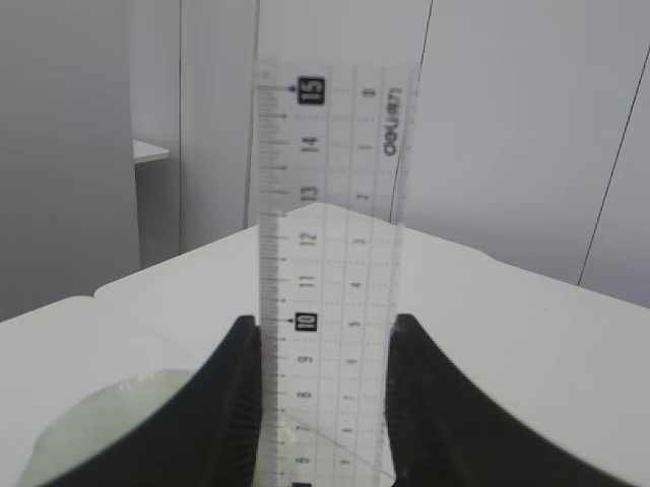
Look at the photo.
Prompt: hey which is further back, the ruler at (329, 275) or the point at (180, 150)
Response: It's the point at (180, 150).

